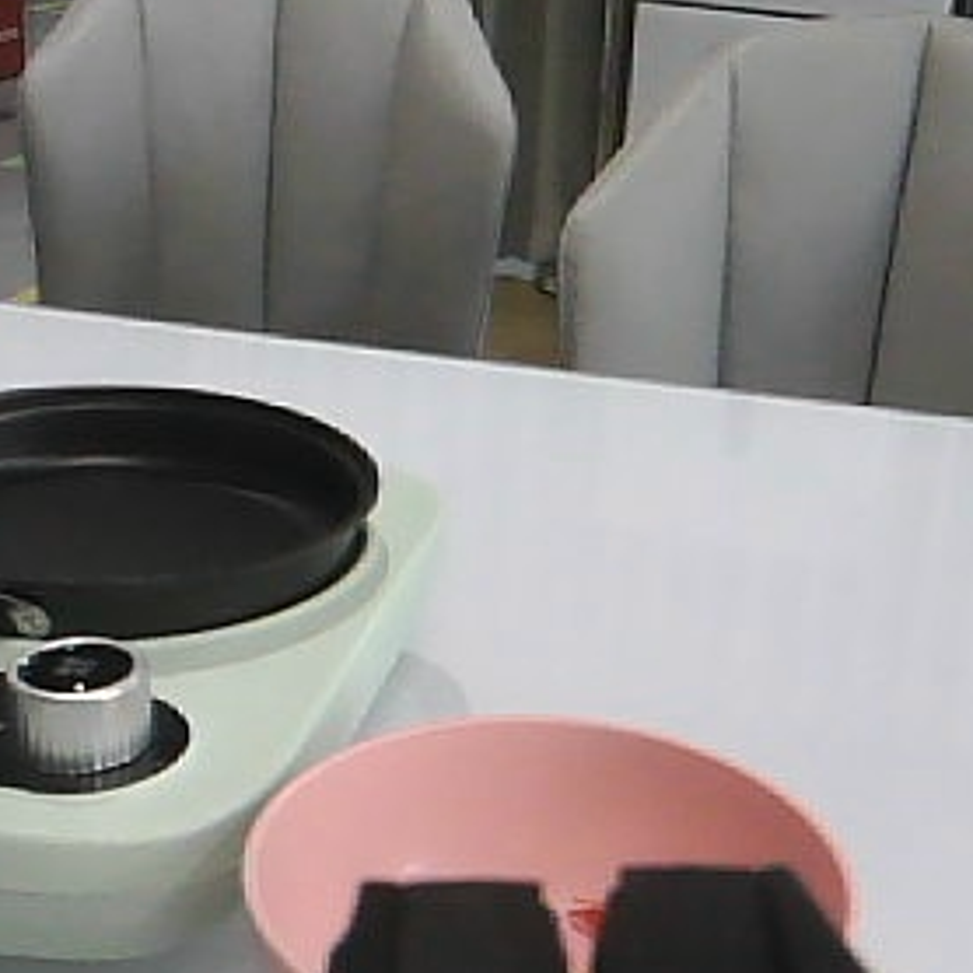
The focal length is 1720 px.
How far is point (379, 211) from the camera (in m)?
1.766
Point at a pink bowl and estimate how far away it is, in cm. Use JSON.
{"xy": [554, 803], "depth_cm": 42.7}
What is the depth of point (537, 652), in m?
0.598
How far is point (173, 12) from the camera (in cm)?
173.3
